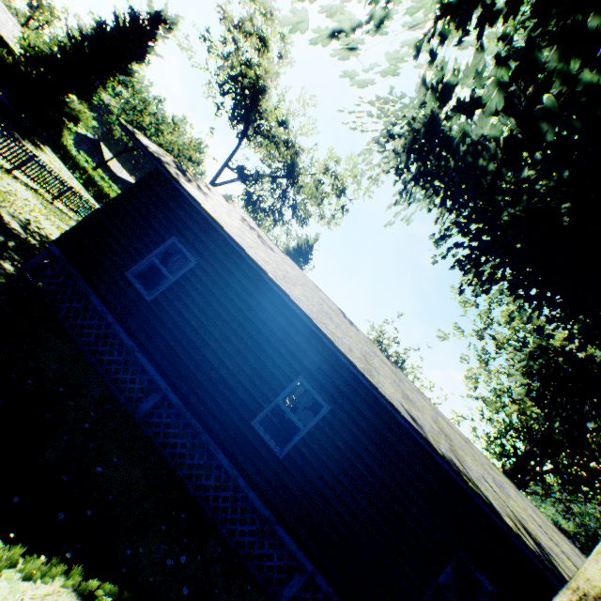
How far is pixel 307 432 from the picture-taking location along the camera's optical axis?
699 cm

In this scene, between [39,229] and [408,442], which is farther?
[39,229]

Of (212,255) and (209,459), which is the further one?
(212,255)

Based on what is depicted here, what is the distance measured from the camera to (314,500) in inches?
262

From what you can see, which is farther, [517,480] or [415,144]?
[517,480]

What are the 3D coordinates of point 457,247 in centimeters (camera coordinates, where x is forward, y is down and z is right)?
(686, -121, 359)

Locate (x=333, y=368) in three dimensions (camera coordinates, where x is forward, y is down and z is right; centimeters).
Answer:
(736, 167, 82)

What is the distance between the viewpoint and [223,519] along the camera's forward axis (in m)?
7.04

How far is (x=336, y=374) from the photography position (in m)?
7.32

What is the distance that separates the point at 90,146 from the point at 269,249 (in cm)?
9233

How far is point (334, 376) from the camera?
7.31 meters

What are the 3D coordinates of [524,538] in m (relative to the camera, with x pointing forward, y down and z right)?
(5.52, 4.37, 4.11)

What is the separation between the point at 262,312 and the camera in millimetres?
7676

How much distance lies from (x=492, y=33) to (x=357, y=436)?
376 inches

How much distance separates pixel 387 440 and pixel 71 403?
6.56 m

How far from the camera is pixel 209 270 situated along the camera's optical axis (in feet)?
26.0

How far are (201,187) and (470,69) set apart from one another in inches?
287

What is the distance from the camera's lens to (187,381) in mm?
7223

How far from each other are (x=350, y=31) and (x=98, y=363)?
9699 millimetres

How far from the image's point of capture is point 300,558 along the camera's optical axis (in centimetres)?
628

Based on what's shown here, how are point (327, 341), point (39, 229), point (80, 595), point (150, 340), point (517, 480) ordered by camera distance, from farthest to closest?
point (517, 480) > point (39, 229) > point (150, 340) > point (327, 341) > point (80, 595)

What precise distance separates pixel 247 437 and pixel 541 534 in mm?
7569

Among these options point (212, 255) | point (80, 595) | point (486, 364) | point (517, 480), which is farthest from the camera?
point (486, 364)
